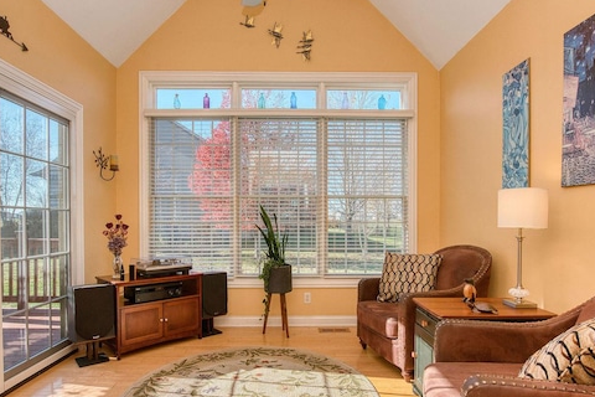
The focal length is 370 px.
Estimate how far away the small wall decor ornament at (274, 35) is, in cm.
395.1
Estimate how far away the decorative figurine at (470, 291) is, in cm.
242.2
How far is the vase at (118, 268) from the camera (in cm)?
334.0
